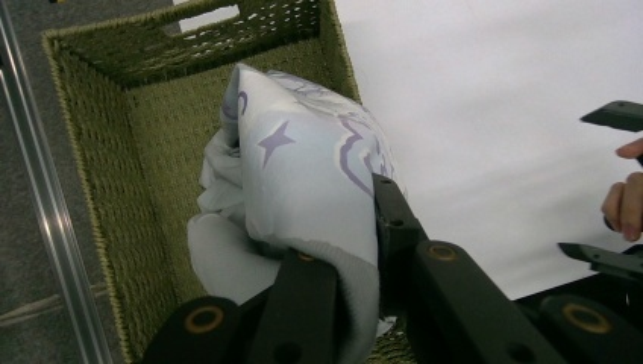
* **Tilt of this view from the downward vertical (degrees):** 2
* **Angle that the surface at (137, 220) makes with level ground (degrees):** 89
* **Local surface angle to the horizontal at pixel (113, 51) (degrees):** 85
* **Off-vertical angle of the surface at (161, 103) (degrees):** 89
